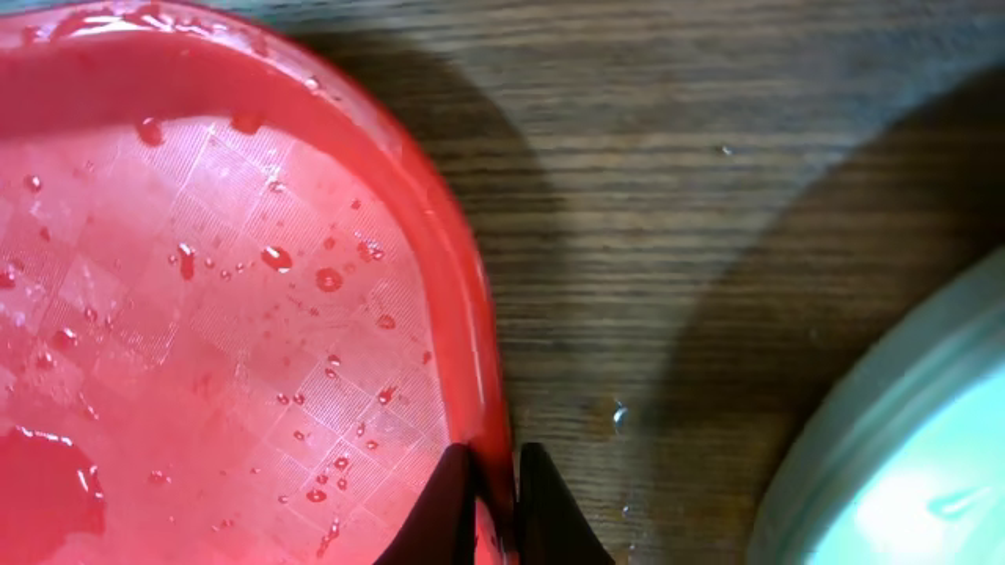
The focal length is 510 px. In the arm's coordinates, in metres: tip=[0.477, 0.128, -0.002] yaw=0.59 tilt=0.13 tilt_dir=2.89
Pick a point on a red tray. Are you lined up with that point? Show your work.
Red tray: at (248, 358)
Going straight down, the gripper lands at: (497, 467)
Offset right in the image ≈ -0.050 m
Offset up in the image ≈ 0.017 m
Image right, in the arm's axes = (cos(yaw), sin(yaw)) = (cos(0.59), sin(0.59)) = (0.831, 0.556)
Image up, in the arm's axes = (-sin(yaw), cos(yaw)) = (-0.556, 0.831)
Move = offset right * image right + offset up * image up = -0.050 * (0.831, 0.556) + 0.017 * (-0.556, 0.831) = (-0.051, -0.014) m
New position = tip + move = (0.477, 0.128) + (-0.051, -0.014) = (0.426, 0.114) m
Length of the move = sqrt((-0.051)^2 + (-0.014)^2) = 0.053 m
Lined up (within 0.02 m)? 0.053 >= 0.02, so no
